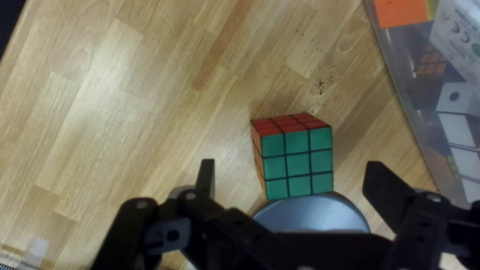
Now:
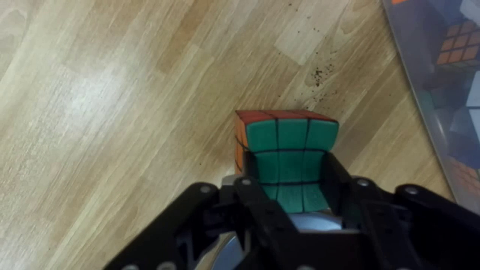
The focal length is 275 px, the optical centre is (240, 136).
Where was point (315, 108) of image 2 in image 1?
[319, 112]
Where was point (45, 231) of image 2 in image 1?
[111, 215]
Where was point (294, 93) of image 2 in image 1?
[301, 101]
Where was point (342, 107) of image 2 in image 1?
[341, 110]
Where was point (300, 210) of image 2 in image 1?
[308, 192]
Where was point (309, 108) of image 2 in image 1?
[314, 112]
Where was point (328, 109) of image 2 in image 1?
[329, 112]
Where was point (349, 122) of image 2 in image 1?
[347, 121]
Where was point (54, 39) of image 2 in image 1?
[112, 69]
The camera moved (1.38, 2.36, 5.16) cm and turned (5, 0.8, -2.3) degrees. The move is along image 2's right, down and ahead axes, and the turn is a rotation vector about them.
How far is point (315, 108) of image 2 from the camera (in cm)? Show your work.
In image 1: (319, 112)
Lens distortion: small
Without the rotation = (319, 112) rotated by (-5, -0.8, 2.3) degrees = (315, 139)
Shift in y = 139 − 108 = 31 px
Pixels from centre = 139 − 136 = 3 px
Depth = (focal length × move down − pixels from centre × move ahead) ÷ shift = (275 × 2.36 − 3 × 5.16) ÷ 31 = (649 − 15.48) ÷ 31 = 633.52 ÷ 31 = 20.4 cm
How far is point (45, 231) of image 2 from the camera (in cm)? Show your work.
In image 1: (111, 215)
Lens distortion: small
Without the rotation = (111, 215) rotated by (-5, -0.8, 2.3) degrees = (99, 237)
Shift in x = 99 − 45 = 54 px
Pixels from centre = 99 − 240 = -141 px
Depth = (focal length × move right − pixels from centre × move ahead) ÷ shift = (275 × 1.38 − (-141) × 5.16) ÷ 54 = (379.5 − (-727.56)) ÷ 54 = 1107.06 ÷ 54 = 20.5 cm
